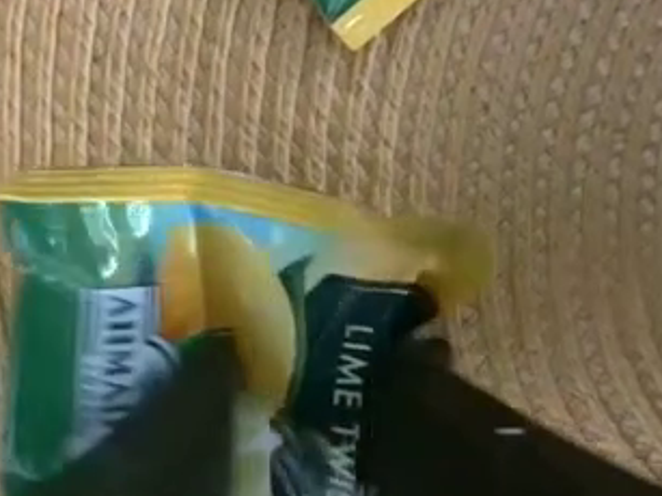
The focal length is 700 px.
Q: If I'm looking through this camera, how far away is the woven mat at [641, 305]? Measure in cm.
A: 10.3 cm.
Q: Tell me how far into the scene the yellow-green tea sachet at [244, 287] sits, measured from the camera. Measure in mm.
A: 88 mm.
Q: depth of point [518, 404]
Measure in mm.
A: 103 mm.
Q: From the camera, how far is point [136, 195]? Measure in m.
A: 0.085 m.
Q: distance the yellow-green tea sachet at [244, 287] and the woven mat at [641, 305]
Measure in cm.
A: 5.6 cm.
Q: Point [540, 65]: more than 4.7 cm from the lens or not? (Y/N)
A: Y.
